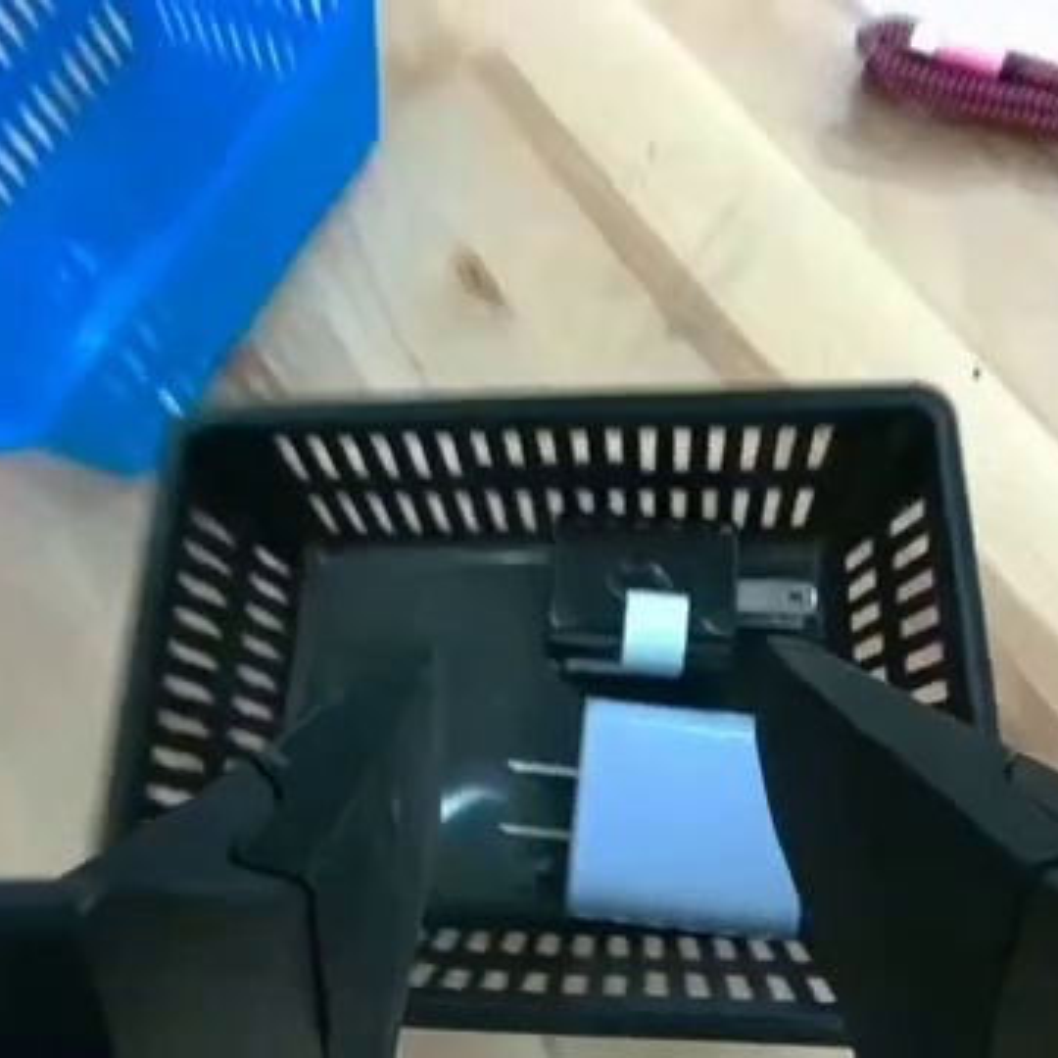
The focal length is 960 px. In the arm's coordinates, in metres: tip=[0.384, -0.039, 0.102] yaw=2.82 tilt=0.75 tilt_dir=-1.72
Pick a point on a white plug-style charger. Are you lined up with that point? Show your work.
White plug-style charger: at (665, 809)
Spot straight below the gripper: (652, 772)
Gap right in the picture ~ 0.002 m
Gap up in the picture ~ -0.007 m
Picture right, in the arm's axes = (cos(yaw), sin(yaw)) = (cos(2.82), sin(2.82)) = (-0.949, 0.316)
Picture up, in the arm's axes = (-sin(yaw), cos(yaw)) = (-0.316, -0.949)
Move = gap right * picture right + gap up * picture up = 0.002 * (-0.949, 0.316) + (-0.007) * (-0.316, -0.949) = (0.000, 0.007) m
Goal = tip + move = (0.384, -0.039) + (0.000, 0.007) = (0.384, -0.032) m
Length of the move = sqrt(0.000**2 + 0.007**2) = 0.007 m
Lined up (within 0.02 m)? 0.007 < 0.02, so yes
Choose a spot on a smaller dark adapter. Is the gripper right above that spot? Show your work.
Smaller dark adapter: at (642, 598)
Spot straight below the gripper: (652, 772)
Gap right in the picture ~ -0.001 m
Gap up in the picture ~ 0.034 m
Picture right, in the arm's axes = (cos(yaw), sin(yaw)) = (cos(2.82), sin(2.82)) = (-0.949, 0.316)
Picture up, in the arm's axes = (-sin(yaw), cos(yaw)) = (-0.316, -0.949)
Move = gap right * picture right + gap up * picture up = -0.001 * (-0.949, 0.316) + 0.034 * (-0.316, -0.949) = (-0.010, -0.033) m
Goal = tip + move = (0.384, -0.039) + (-0.010, -0.033) = (0.374, -0.072) m
Length of the move = sqrt((-0.010)**2 + (-0.033)**2) = 0.034 m
Lined up (within 0.02 m)? 0.034 >= 0.02, so no
